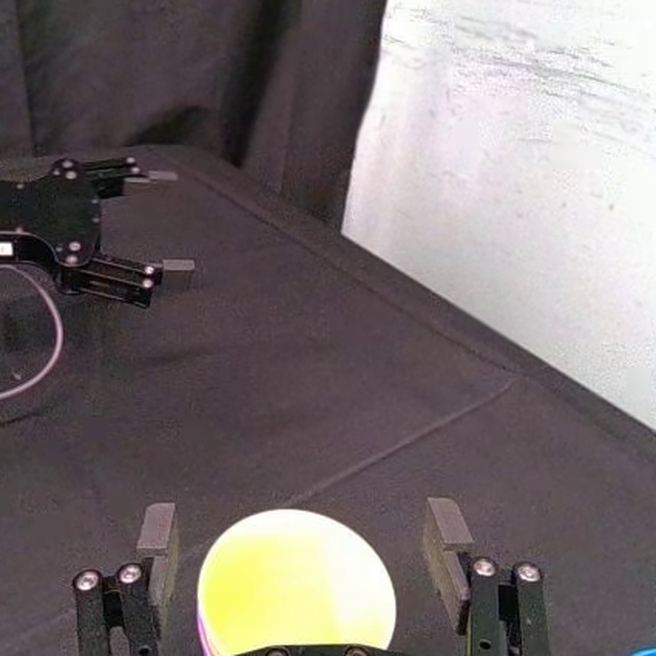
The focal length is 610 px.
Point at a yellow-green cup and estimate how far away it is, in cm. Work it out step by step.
Location: (289, 579)
Endpoints: (198, 588), (387, 574)
Size in pixels = √((387 - 198)² + (588 - 574)²) = 190 px
True size ≈ 6.3 cm
Depth = focal length · true size / size in pixels = 610 · 6.3 / 190 = 20.2 cm
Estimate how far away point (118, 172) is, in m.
0.38
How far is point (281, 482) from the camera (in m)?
0.35
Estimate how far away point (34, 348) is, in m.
0.44
